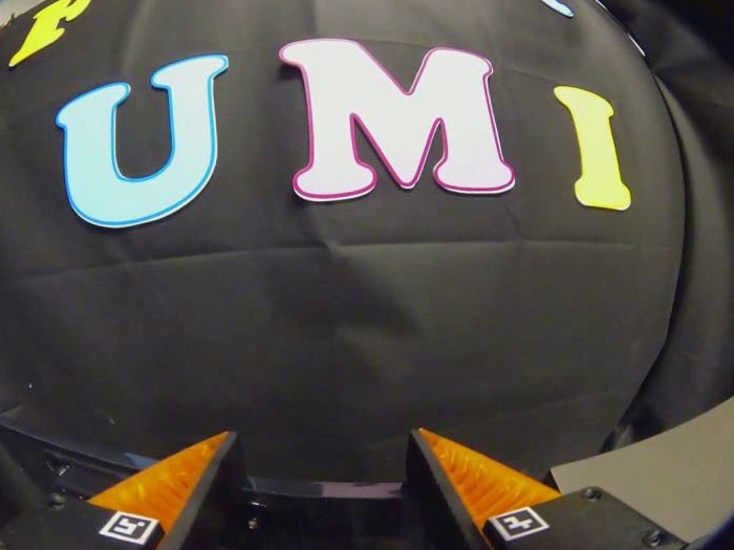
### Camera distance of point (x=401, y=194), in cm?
48.2

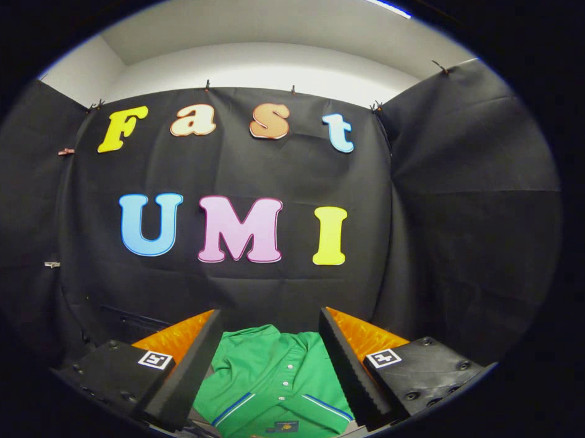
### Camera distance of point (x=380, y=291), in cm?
87.4

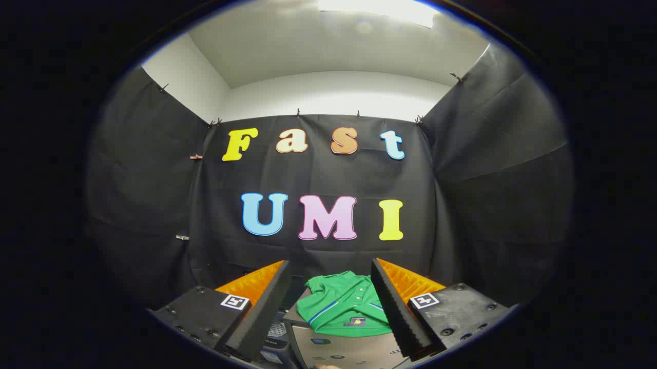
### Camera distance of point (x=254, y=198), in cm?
101.3

